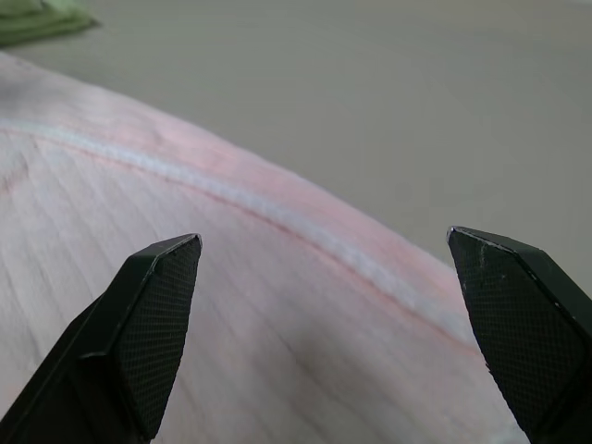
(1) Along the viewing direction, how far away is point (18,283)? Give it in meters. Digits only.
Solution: 0.157
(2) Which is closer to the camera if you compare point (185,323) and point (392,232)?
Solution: point (185,323)
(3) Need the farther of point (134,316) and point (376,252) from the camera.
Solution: point (376,252)
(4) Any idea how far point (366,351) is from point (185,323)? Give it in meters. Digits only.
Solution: 0.068
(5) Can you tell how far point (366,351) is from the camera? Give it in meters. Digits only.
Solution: 0.128
